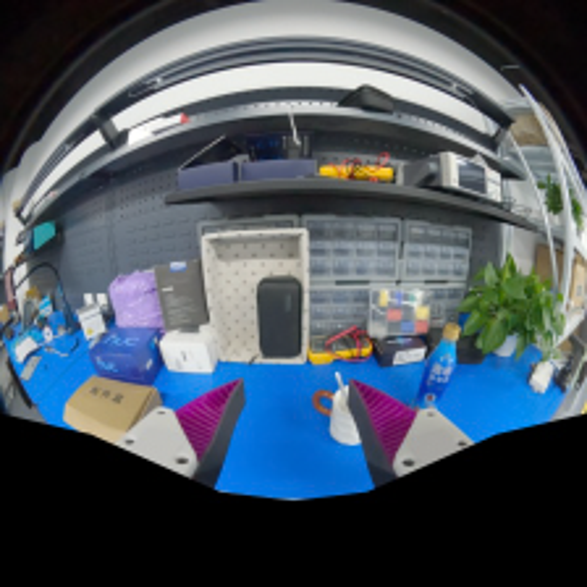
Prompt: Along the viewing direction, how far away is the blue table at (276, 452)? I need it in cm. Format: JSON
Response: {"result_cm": 34.2}

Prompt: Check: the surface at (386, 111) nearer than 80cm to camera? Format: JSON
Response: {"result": true}

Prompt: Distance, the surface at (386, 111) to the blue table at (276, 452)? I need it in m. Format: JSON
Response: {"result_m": 0.823}

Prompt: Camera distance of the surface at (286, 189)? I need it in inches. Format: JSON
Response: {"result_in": 17.6}

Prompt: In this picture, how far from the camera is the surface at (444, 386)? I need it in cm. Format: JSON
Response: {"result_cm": 31.5}

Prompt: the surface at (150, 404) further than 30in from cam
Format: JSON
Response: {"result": false}

